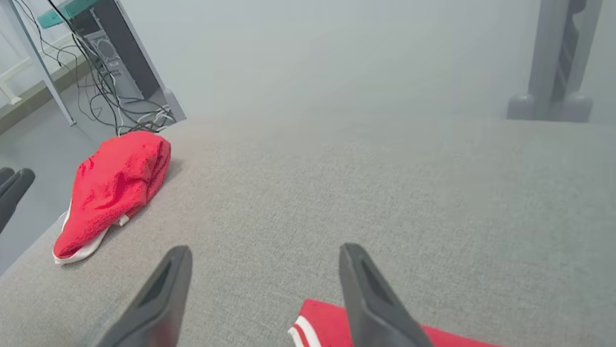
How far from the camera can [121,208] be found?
0.412m

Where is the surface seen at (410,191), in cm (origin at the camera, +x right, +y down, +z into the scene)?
(9.3, 1.7, 35.3)

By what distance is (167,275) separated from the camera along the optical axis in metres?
0.085

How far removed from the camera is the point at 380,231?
0.321 metres

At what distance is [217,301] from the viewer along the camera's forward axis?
0.996ft

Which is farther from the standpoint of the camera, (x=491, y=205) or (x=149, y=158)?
(x=149, y=158)

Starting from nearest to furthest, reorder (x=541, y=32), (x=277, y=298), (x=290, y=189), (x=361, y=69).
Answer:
(x=277, y=298) → (x=290, y=189) → (x=541, y=32) → (x=361, y=69)

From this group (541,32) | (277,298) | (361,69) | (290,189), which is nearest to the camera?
(277,298)

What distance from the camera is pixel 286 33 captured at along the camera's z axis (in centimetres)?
76.9

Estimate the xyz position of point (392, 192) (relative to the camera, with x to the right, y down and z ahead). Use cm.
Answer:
(7.8, 1.8, 35.6)

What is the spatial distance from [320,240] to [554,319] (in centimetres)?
17.0

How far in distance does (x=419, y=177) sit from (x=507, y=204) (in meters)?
0.077

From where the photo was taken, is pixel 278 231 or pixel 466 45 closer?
pixel 278 231

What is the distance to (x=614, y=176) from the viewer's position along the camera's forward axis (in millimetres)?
324

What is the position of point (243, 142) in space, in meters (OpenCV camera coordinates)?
(-0.090, -0.043, 0.504)

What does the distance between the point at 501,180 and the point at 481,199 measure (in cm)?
3.0

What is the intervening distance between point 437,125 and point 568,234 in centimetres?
17.8

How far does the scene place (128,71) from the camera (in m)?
1.259

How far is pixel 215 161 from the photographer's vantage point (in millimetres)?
485

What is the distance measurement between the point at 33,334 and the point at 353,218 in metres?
0.349

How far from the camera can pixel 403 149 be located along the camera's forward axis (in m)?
0.408

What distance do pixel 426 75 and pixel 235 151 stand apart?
40.1 cm

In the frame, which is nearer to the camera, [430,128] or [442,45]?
[430,128]
